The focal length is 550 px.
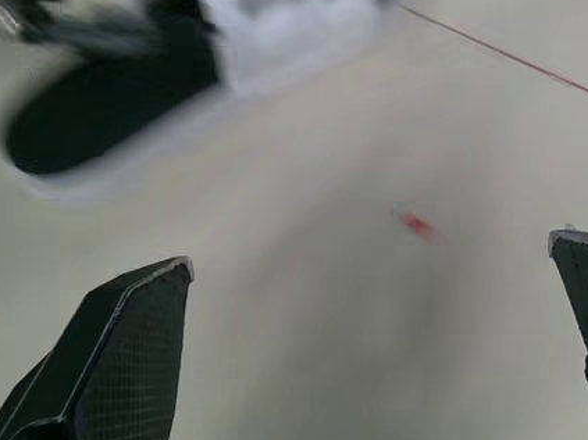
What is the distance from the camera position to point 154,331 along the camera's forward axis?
0.086 metres

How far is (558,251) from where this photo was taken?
98mm

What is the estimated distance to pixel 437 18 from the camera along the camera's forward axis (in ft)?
1.144

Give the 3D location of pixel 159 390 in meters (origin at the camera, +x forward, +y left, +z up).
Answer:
(0.085, 0.021, -0.026)

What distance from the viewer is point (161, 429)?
0.084 m

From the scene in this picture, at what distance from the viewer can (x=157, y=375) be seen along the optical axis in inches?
3.36

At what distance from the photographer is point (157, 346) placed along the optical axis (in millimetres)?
87

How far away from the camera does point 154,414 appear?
82mm

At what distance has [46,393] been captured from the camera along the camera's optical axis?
2.49 inches

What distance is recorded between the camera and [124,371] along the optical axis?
0.073 metres
